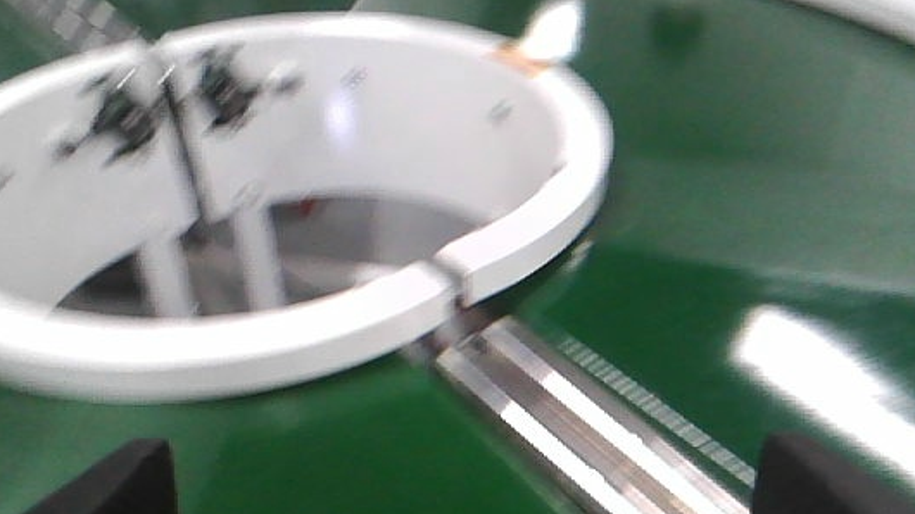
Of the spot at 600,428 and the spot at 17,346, the spot at 17,346 is higher.
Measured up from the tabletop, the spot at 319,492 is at 0 cm.
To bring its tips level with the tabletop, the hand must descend 31 cm.
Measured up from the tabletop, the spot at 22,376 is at 2 cm.
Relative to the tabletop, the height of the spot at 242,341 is 4 cm.
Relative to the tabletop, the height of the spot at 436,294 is 4 cm.
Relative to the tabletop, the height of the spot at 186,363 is 4 cm.
